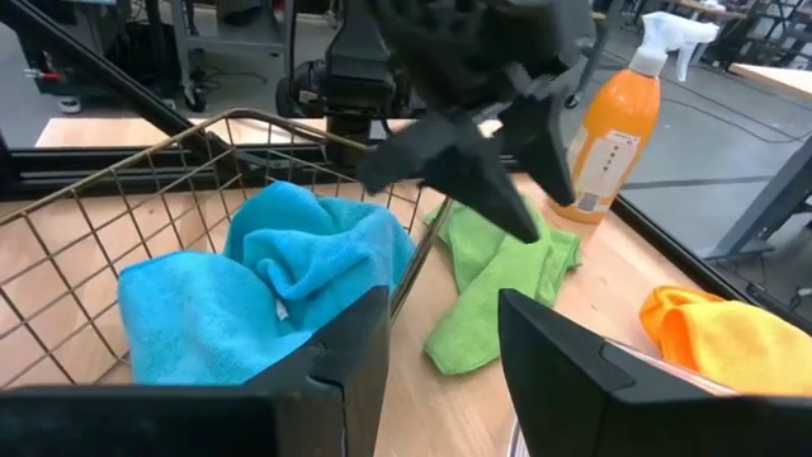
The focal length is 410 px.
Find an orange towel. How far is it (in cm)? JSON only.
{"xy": [720, 337], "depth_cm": 34.2}
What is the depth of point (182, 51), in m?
2.174
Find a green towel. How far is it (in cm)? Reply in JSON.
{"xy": [497, 262], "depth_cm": 40.3}
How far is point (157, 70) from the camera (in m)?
2.220
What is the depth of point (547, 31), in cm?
20.3
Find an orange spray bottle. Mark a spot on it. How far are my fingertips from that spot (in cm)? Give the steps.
Where the fingertips would meet: pixel (449, 300), depth ≈ 10.9 cm
Orange spray bottle: pixel (615, 131), depth ≈ 47.2 cm
Ahead = object depth − fingertip depth = 47.2 − 10.9 = 36.3 cm
Right of the fingertips ≈ 22.8 cm
Down from the fingertips ≈ -13.3 cm
Straight-line distance = √(ahead² + right² + down²) = √(36.3² + 22.8² + (-13.3)²) = 44.9 cm
